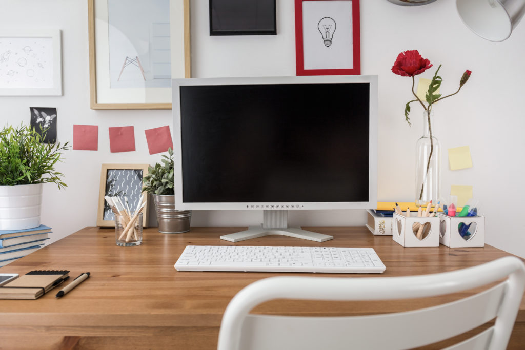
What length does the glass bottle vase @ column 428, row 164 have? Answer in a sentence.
End to end, the glass bottle vase @ column 428, row 164 spans about 0.265 meters.

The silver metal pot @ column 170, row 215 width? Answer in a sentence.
A grasp on the silver metal pot @ column 170, row 215 requires a jaw opening of about 0.095 meters.

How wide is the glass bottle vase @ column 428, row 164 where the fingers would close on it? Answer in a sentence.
A gripper closing on the glass bottle vase @ column 428, row 164 needs an opening of about 0.068 meters.

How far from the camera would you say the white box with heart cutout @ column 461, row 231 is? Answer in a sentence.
The camera sees the white box with heart cutout @ column 461, row 231 at a depth of 1.060 meters.

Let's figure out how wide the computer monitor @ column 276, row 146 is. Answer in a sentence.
For the computer monitor @ column 276, row 146, the width is 0.517 meters.

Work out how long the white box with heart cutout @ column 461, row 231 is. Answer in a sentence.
A ruler laid along the white box with heart cutout @ column 461, row 231 would read about 0.108 meters.

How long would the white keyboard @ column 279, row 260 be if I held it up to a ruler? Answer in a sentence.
The length of the white keyboard @ column 279, row 260 is about 0.423 meters.

